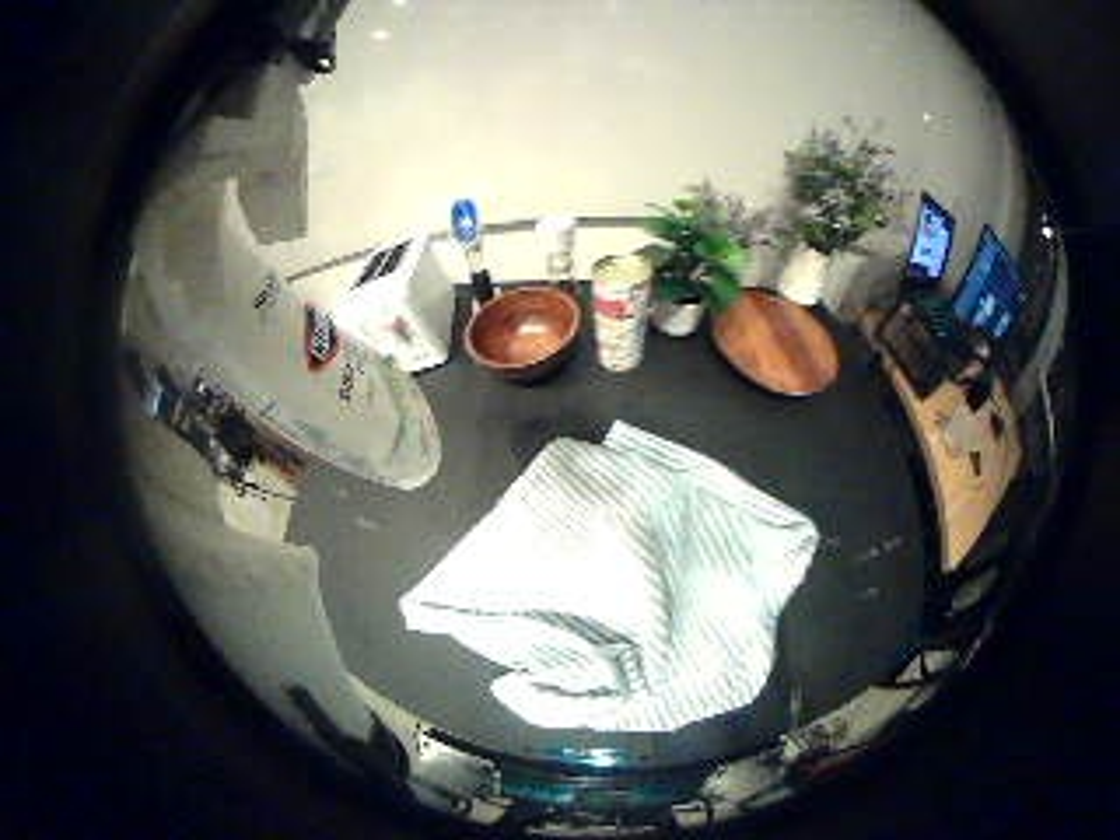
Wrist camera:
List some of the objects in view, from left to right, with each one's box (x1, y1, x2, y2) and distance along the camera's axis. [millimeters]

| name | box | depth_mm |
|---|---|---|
| white box | [332, 234, 455, 371] | 352 |
| blue brush | [452, 200, 494, 304] | 358 |
| brown wooden bowl | [466, 287, 581, 382] | 491 |
| white bottle | [536, 217, 578, 290] | 393 |
| cylindrical can | [592, 256, 654, 371] | 315 |
| green potted plant | [640, 182, 749, 336] | 371 |
| wooden desk | [714, 290, 840, 396] | 429 |

